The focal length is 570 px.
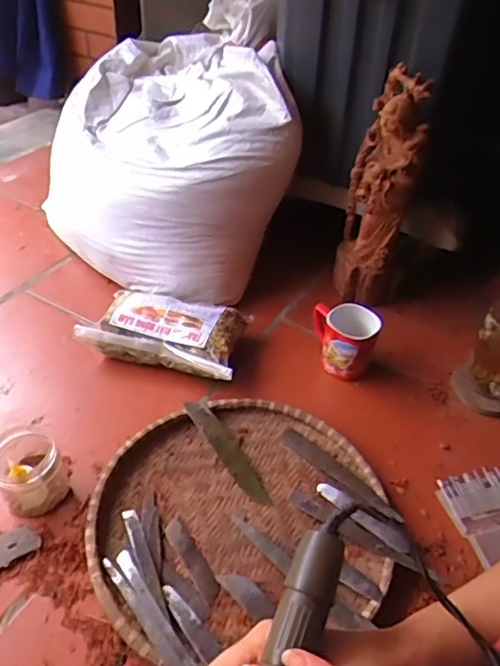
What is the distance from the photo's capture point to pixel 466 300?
922mm

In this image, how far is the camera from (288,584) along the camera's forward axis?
1.059 feet

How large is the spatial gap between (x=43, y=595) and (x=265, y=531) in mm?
245

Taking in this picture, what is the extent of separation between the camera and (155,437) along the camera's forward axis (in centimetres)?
73.6

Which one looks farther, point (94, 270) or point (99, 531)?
point (94, 270)

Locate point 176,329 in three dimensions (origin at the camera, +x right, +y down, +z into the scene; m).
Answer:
(-0.104, -0.006, 0.811)

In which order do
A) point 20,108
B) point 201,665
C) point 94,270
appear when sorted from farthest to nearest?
point 20,108
point 94,270
point 201,665

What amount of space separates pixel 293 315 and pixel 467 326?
28.2 cm

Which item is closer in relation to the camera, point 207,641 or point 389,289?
point 207,641

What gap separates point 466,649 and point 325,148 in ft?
2.52

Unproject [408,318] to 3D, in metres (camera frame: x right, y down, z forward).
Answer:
(0.265, -0.025, 0.945)

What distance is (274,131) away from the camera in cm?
86.9

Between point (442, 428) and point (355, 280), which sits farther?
point (355, 280)

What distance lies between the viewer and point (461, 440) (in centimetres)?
76.8

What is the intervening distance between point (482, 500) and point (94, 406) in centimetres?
52.0

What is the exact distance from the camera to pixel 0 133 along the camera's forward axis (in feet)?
4.51

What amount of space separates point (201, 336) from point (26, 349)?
10.95 inches

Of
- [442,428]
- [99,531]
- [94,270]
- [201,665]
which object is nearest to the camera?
[201,665]

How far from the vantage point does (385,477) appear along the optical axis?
0.72 meters

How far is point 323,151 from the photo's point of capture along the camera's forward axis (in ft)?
3.06

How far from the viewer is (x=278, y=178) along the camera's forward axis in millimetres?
893

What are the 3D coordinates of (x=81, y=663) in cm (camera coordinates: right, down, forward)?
(-16.3, 31.9, 55.3)

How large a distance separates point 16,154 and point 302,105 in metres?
0.75
